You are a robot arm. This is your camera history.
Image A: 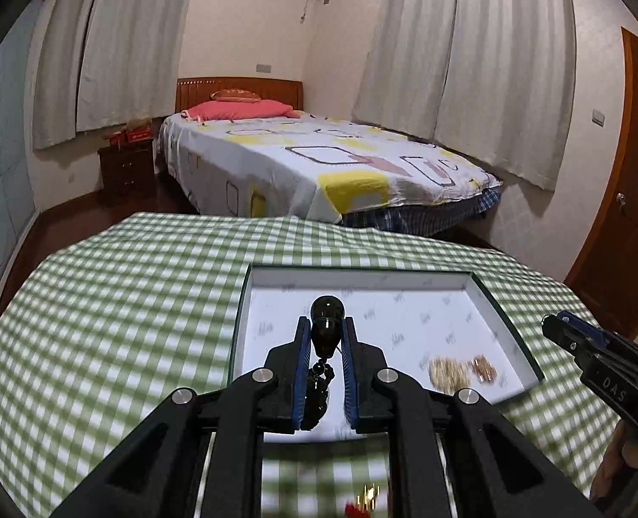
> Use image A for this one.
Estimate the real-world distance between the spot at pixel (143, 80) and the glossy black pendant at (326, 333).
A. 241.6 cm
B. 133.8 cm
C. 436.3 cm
A
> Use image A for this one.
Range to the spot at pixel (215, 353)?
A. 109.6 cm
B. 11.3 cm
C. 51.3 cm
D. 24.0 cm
D
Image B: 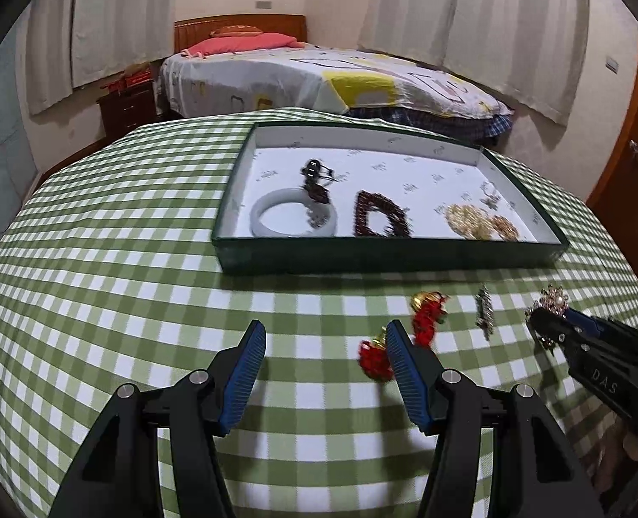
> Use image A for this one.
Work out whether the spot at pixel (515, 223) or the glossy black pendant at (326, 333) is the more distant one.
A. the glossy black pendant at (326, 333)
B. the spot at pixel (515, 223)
B
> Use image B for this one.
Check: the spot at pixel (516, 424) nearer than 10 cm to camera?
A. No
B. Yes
B
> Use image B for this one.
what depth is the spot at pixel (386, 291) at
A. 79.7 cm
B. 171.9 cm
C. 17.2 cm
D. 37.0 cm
C
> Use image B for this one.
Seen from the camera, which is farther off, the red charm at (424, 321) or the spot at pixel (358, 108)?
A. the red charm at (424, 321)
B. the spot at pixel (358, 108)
B
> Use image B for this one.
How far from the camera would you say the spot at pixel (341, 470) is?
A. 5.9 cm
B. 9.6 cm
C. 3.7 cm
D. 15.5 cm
B
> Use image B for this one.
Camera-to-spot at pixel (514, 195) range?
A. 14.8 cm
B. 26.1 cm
B
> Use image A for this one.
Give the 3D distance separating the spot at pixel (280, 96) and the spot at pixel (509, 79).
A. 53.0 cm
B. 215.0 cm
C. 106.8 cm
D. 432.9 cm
B
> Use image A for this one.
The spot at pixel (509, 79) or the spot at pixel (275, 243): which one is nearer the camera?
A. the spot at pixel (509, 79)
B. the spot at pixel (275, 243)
B
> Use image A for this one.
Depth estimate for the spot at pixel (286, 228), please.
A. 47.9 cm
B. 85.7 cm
A
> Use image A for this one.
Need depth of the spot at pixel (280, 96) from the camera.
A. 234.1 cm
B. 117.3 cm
A
